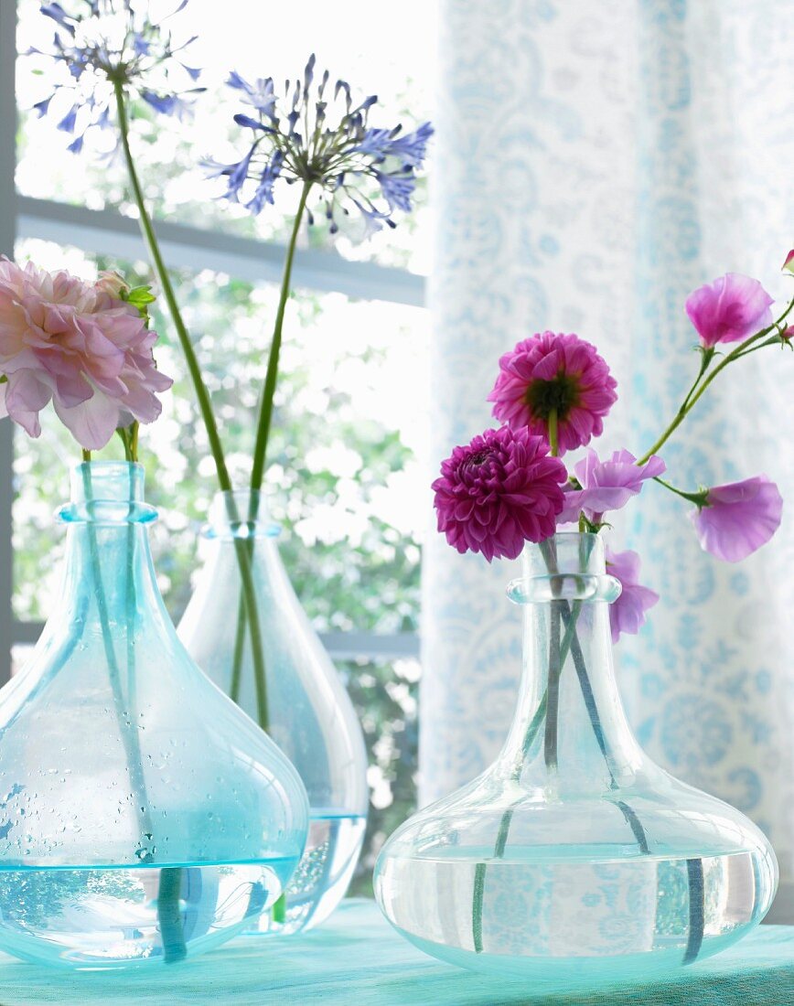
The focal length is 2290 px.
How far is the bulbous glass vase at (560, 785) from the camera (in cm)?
110.6
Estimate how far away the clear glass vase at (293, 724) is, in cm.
135.0
